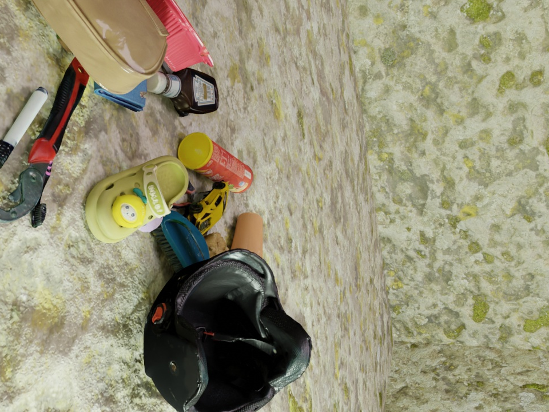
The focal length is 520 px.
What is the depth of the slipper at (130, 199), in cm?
77.8
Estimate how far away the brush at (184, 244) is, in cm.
90.8
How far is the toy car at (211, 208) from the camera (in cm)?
100.7
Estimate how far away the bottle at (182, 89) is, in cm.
94.9
